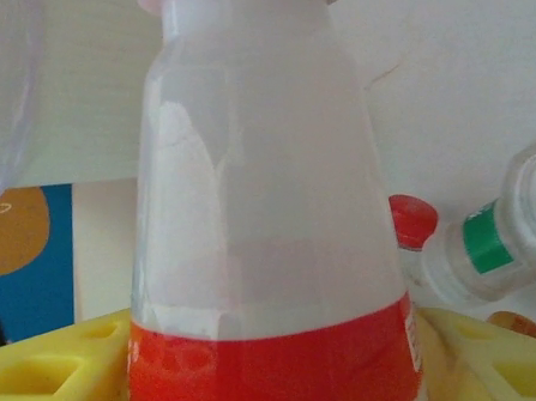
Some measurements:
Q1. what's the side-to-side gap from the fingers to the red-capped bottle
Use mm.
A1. 2 millimeters to the left

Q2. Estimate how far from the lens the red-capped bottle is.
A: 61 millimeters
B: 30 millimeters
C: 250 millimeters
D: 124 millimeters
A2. A

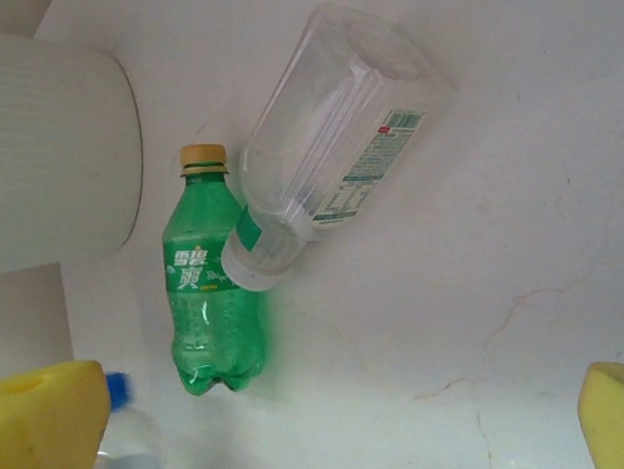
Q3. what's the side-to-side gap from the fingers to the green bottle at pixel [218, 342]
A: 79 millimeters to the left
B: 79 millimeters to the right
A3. A

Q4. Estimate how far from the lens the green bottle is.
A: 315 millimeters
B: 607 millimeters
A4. A

